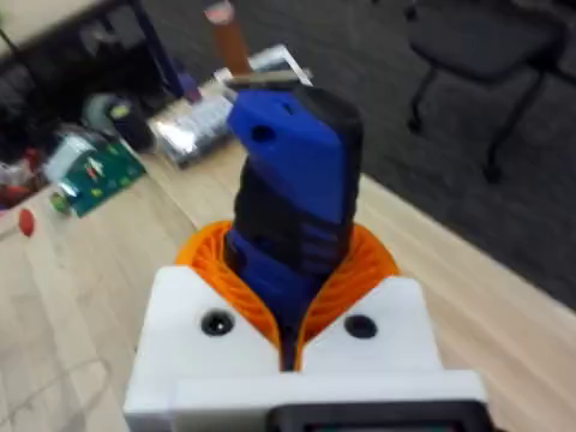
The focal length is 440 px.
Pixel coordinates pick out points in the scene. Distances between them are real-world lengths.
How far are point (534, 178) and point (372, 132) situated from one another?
0.733m

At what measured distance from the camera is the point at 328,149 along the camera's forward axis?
13.5cm

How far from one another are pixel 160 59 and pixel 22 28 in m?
0.707

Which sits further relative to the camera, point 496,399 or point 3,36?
point 3,36

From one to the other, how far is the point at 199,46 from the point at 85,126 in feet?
7.416

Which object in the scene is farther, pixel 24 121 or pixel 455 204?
pixel 24 121

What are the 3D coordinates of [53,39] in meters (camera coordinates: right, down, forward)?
(-1.110, -0.839, 2.028)

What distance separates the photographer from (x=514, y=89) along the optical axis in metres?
2.114

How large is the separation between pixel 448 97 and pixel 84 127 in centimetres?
172.3

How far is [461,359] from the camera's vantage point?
1.713 feet

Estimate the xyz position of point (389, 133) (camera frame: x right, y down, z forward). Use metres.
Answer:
(0.487, -0.397, 2.124)

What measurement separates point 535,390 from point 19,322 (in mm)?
742

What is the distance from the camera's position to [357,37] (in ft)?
9.025

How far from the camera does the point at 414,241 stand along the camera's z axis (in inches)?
25.24

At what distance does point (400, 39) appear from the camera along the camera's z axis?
8.615 feet

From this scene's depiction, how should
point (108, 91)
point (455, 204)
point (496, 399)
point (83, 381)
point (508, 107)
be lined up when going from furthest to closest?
point (108, 91) → point (508, 107) → point (455, 204) → point (83, 381) → point (496, 399)

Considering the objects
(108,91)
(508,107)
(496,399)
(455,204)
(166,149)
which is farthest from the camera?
(108,91)

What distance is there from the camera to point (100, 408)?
578 mm

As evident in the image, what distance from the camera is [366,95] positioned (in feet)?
7.737

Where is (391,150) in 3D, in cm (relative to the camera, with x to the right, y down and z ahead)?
(48.0, -30.4, 204.8)

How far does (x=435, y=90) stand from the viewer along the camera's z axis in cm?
224.5

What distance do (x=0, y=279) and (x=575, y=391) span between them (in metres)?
0.886

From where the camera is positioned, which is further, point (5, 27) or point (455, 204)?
point (5, 27)
